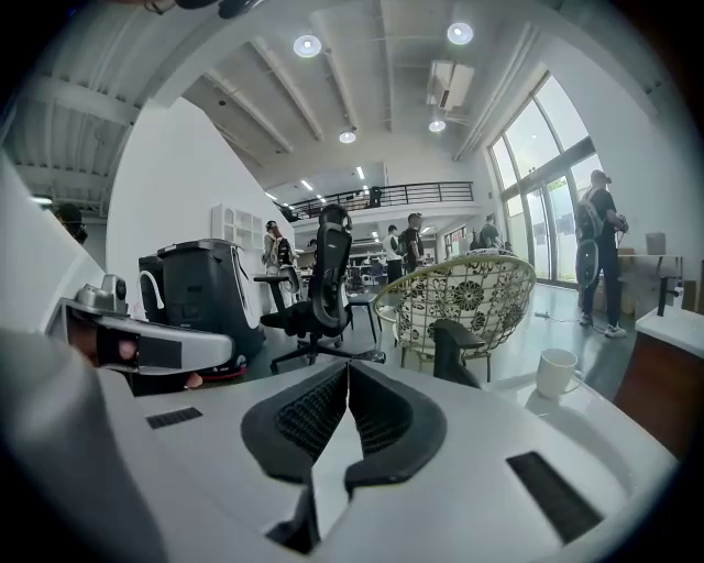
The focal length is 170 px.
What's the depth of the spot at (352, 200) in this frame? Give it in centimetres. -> 565.5 centimetres
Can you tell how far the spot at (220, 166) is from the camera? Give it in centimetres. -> 208.5 centimetres
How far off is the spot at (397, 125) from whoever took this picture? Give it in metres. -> 4.198 metres
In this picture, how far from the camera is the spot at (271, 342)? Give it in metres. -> 1.580 metres
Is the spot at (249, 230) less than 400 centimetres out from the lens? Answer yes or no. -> yes
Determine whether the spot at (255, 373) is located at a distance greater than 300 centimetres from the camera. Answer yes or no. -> no
